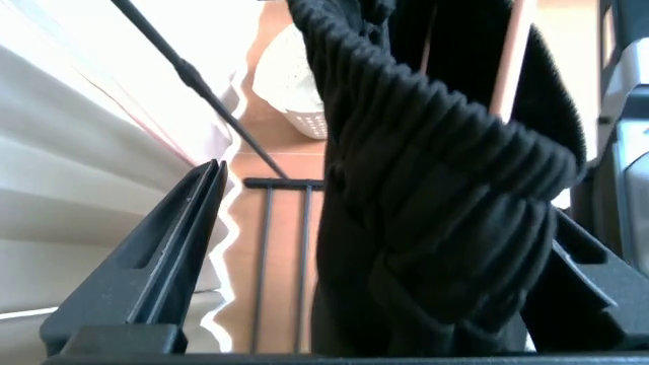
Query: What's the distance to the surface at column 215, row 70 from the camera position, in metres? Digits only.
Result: 1.276
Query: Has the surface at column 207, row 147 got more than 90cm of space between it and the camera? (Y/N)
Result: Y
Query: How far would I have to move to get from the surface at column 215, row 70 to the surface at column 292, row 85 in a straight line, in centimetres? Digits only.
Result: 32.7
